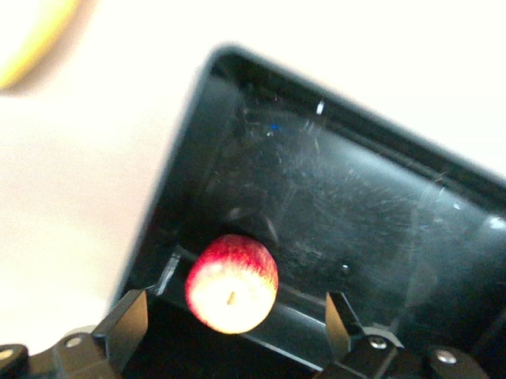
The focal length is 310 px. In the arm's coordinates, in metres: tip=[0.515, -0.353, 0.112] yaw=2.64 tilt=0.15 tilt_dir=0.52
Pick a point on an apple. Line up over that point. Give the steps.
Apple: at (232, 283)
Going straight down, the gripper lands at: (248, 257)
Gap right in the image ≈ -0.010 m
Gap up in the image ≈ -0.015 m
Image right, in the arm's axes = (cos(yaw), sin(yaw)) = (cos(2.64), sin(2.64)) = (-0.877, 0.481)
Image up, in the arm's axes = (-sin(yaw), cos(yaw)) = (-0.481, -0.877)
Move = gap right × image right + gap up × image up = -0.010 × (-0.877, 0.481) + (-0.015) × (-0.481, -0.877) = (0.016, 0.008) m
New position = tip + move = (0.515, -0.353) + (0.016, 0.008) = (0.531, -0.345) m
Distance to move = √(0.016² + 0.008²) = 0.018 m
Lined up before the move (within 0.02 m)? 0.018 < 0.02, so yes
